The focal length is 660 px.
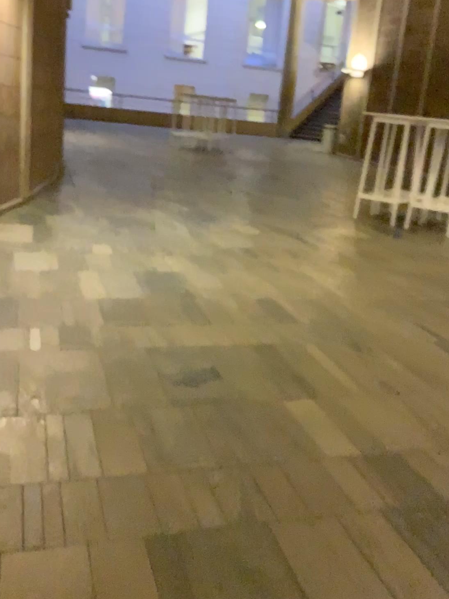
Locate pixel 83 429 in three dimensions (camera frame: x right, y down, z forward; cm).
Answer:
(-50, 46, 239)

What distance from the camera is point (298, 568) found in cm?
180

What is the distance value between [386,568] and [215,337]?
1723 millimetres

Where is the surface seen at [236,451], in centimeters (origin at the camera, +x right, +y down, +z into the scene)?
(4, 53, 234)

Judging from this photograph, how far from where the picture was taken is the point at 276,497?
6.90 feet

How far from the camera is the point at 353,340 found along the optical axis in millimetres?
3562

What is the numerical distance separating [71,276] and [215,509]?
7.93 feet

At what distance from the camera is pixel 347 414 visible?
2.71 meters

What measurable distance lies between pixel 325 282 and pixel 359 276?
0.39m

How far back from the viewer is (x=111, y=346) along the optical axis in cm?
314

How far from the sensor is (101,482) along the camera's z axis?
2097 mm

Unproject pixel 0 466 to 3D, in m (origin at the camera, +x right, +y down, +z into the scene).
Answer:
(-0.71, 0.52, 2.13)

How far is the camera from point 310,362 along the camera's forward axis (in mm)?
3210

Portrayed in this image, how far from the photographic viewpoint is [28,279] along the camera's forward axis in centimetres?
398

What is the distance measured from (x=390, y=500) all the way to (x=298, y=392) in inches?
31.1

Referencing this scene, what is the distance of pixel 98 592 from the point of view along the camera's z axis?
1.65 m
